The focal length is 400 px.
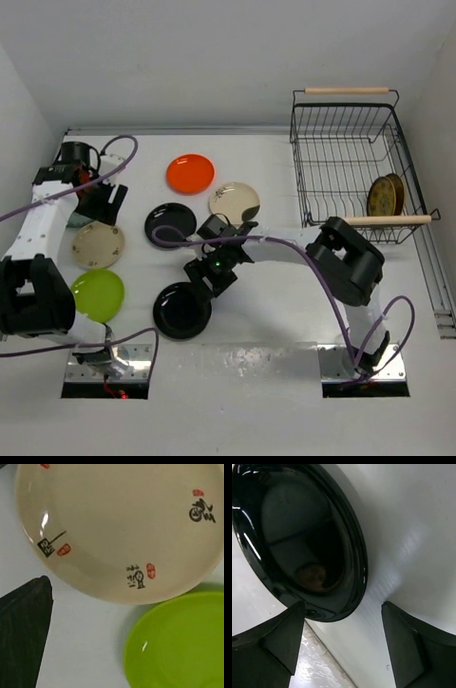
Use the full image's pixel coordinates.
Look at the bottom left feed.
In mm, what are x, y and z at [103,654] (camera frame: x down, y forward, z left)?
(70, 369, 6)

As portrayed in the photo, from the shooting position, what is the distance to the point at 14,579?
1.139 feet

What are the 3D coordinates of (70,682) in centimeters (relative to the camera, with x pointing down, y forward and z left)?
(10.0, 39.8, 3.8)

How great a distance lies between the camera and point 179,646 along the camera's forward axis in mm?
339

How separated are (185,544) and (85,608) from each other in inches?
4.24

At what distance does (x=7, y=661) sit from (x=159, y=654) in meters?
0.25

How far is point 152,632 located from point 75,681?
0.352 ft

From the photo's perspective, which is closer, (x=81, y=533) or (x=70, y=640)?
(x=81, y=533)

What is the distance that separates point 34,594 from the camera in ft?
0.44

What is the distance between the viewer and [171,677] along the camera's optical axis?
1.178 ft

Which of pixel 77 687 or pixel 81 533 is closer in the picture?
pixel 81 533

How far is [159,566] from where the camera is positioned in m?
0.30

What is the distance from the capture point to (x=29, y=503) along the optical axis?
293 millimetres

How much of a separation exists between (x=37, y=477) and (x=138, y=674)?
0.611 ft

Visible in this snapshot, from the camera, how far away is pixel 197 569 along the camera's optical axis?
0.945ft

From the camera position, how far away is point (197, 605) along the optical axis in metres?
0.31

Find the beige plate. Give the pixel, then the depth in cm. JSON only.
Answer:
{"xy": [125, 499], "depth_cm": 28.2}

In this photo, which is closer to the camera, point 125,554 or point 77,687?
point 125,554
